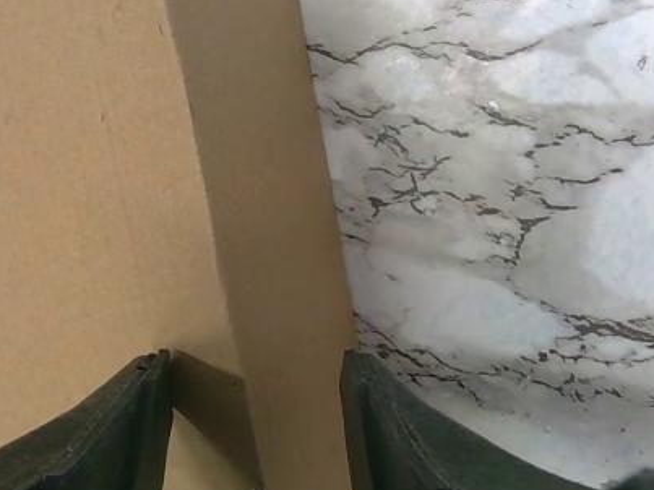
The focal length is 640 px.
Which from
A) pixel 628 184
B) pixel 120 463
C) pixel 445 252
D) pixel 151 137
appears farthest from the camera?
pixel 445 252

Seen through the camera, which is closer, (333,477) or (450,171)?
(333,477)

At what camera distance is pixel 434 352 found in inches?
7.19

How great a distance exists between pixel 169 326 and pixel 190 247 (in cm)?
2.0

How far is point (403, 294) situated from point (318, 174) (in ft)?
0.138

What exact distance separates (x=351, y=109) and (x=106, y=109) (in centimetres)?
7.2

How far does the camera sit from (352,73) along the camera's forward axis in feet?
0.604

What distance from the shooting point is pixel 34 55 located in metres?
0.149

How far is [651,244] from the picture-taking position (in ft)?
0.513

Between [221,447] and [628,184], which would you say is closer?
[221,447]

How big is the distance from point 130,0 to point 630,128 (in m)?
0.117

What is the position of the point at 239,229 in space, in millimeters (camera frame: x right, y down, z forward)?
(-19, -3, 137)

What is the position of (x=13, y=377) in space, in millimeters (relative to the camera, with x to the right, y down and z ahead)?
(-86, 36, 167)

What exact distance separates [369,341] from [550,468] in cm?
6.1

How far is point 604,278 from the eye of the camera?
0.161 meters

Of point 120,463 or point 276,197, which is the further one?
point 276,197

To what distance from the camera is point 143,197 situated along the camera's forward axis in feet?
0.452

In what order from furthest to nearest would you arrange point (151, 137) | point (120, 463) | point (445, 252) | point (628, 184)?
point (445, 252) → point (628, 184) → point (151, 137) → point (120, 463)

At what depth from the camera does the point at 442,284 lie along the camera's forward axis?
0.180 m

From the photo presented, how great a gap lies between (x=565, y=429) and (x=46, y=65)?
159 mm

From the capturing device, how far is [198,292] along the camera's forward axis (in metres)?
0.133

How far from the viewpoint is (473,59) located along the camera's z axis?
0.169m

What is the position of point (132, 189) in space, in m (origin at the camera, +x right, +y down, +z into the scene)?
(-0.043, -0.012, 0.139)
